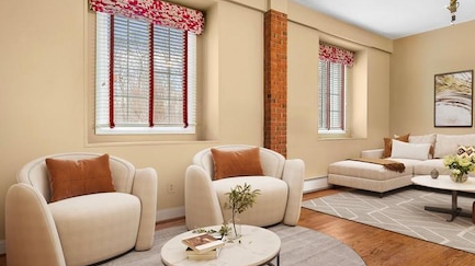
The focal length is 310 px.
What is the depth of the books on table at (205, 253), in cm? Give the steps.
Opposite edges: (185, 252), (220, 252)
True size ≈ 19.9 cm
Size in the image = 220 - 185 = 35 px
Depth = focal length × true size / size in the image = 310 × 19.9 / 35 = 176.3 cm
